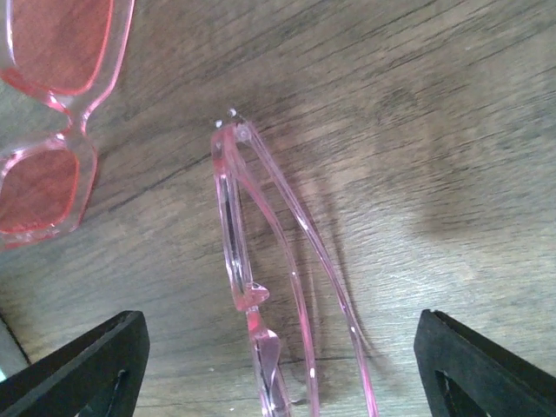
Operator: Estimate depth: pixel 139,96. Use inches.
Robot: Approximately 5.7 inches
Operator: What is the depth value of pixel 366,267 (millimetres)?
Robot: Approximately 132 millimetres
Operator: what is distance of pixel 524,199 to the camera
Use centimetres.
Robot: Approximately 10.5 centimetres
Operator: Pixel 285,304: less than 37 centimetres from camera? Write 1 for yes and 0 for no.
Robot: 1
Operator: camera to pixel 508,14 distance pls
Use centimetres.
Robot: Approximately 9.2 centimetres
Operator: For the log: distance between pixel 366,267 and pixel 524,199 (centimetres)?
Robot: Approximately 5.7 centimetres
